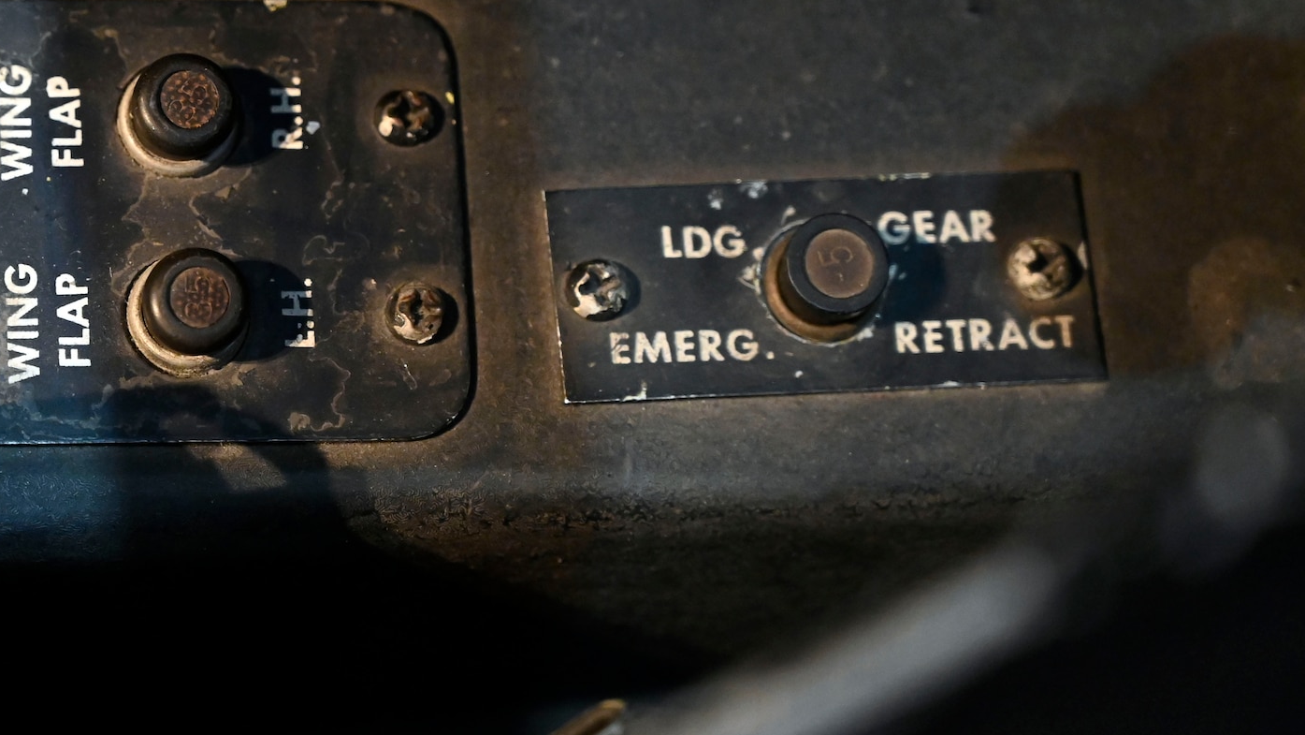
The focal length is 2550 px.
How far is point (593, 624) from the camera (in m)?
0.366
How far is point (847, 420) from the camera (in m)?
0.349
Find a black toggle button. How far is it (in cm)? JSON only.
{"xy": [188, 311], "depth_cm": 33.2}
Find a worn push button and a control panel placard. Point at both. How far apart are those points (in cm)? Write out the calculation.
Worn push button: at (826, 275), depth ≈ 34.1 cm
Control panel placard: at (124, 208), depth ≈ 34.0 cm
Gap in the image plane ≈ 9.4 cm
Depth gap = 34.1 − 34.0 = 0.1 cm
Total distance = √(gap in the image plane² + depth gap²) = √(9.4² + 0.1²) = 9.4 cm
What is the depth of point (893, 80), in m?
0.359
